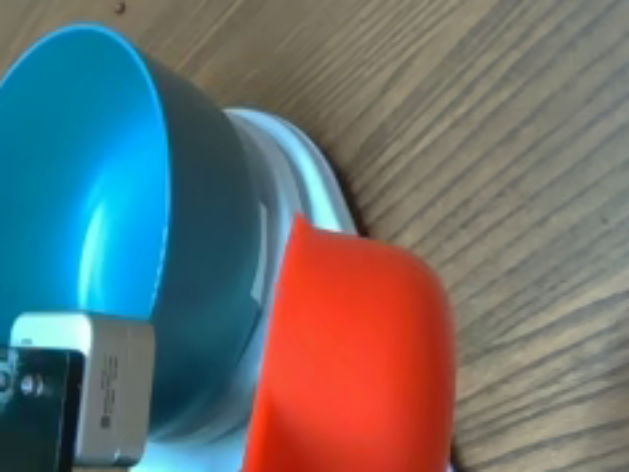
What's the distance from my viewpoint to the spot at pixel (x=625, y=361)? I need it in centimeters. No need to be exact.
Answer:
Roughly 27 cm.
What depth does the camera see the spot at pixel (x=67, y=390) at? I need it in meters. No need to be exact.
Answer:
Maybe 0.22 m.
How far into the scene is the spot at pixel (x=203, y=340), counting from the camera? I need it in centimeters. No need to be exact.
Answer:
It's 28 cm away.
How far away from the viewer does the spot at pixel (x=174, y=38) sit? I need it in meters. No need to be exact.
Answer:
Looks like 0.46 m.
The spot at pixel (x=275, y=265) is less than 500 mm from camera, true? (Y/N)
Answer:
Y
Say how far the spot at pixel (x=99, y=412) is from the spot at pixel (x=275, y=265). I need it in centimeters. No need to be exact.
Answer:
10 cm
